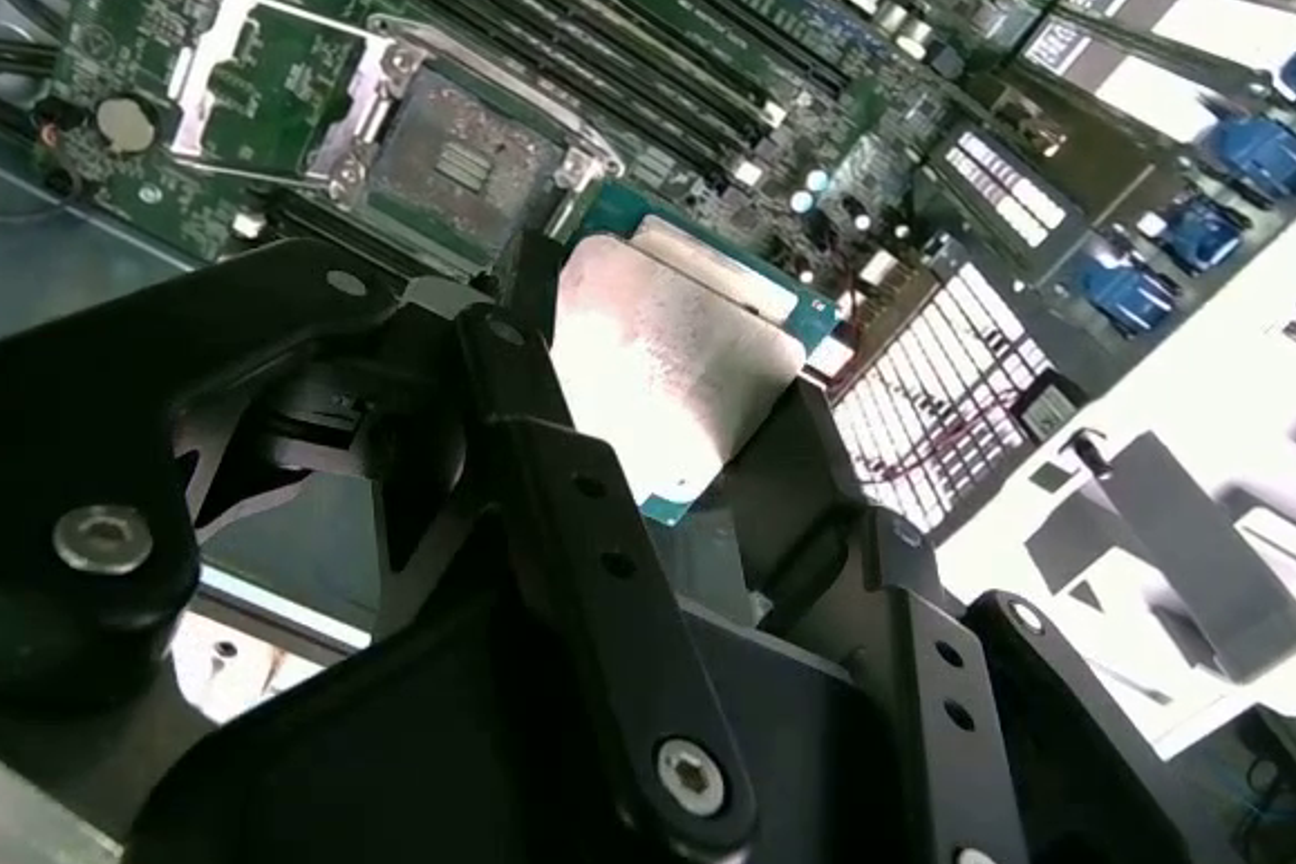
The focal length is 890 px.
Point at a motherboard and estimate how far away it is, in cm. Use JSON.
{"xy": [430, 63], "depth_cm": 30.9}
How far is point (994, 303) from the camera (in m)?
0.282
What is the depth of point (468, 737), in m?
0.069
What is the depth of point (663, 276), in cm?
14.0
